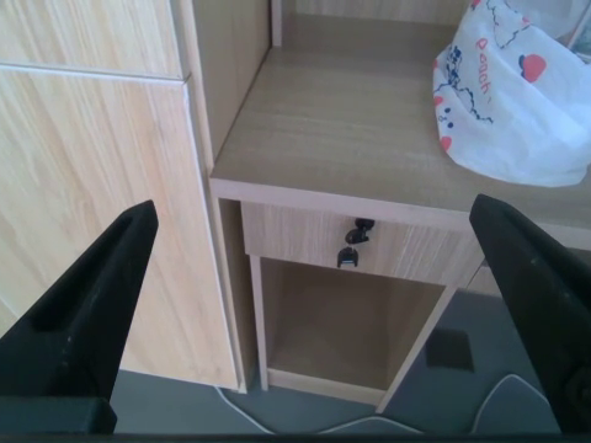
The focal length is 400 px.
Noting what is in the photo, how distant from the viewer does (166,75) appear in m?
0.369

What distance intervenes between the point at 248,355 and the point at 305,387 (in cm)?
19.7

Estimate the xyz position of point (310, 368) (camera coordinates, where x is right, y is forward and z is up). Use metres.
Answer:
(0.036, 0.925, -0.341)

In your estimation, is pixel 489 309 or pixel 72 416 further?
pixel 489 309

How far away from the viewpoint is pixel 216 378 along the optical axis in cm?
90.6

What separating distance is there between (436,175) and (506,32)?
0.159m

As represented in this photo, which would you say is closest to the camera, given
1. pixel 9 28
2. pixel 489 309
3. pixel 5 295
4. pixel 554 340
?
pixel 554 340

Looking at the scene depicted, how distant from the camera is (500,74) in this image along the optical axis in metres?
0.427

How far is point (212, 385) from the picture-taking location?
950 millimetres

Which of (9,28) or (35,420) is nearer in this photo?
(35,420)

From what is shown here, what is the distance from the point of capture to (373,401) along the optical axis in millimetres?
962

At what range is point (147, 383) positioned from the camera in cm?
102.3

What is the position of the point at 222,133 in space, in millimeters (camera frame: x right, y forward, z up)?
(-86, 480, 103)

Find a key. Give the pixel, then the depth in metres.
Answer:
[351,239], 0.471 metres

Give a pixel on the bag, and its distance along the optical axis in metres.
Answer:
(532, 111), 0.399 metres

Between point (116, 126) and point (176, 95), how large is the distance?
0.089 metres

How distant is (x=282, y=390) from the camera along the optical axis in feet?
3.349

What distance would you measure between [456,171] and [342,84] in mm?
219

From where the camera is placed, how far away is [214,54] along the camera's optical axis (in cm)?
41.6
